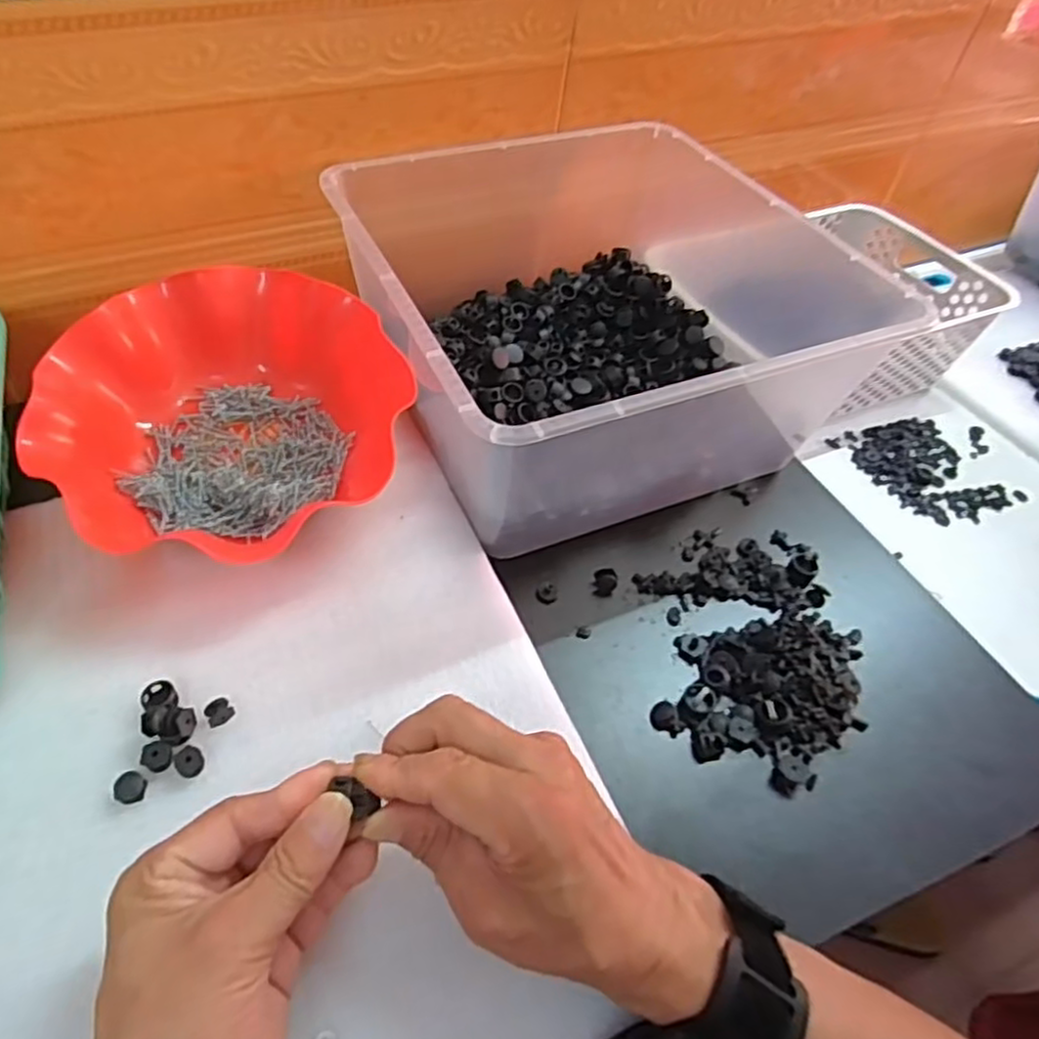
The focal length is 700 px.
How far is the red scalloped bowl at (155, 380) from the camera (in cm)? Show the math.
Endpoints: (25, 402), (414, 402)
Physical span: about 25.4 cm
Span in pixels = 414 - 25 = 389 px
Distance = focal length * physical span / span in pixels = 700 * 25.4 / 389 = 45.7 cm
